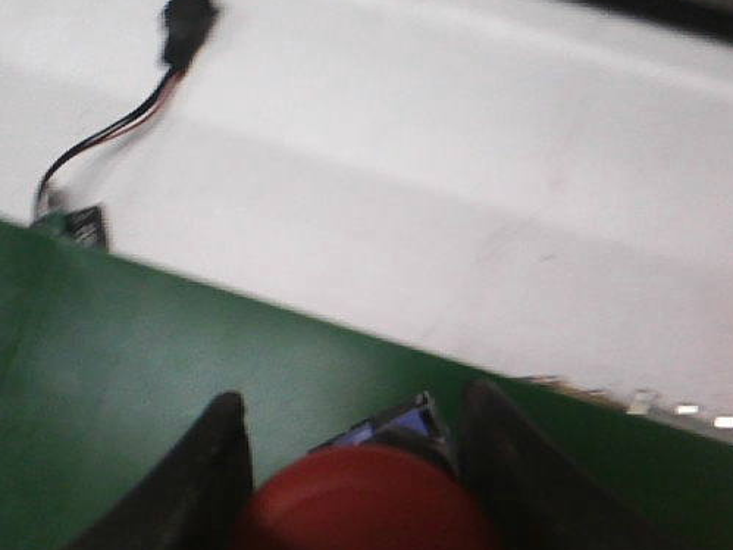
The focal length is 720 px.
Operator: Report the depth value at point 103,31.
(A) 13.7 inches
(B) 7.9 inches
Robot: (A)
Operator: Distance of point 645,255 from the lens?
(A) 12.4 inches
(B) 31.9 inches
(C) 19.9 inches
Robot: (A)
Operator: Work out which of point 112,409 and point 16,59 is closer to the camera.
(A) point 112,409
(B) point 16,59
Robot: (A)
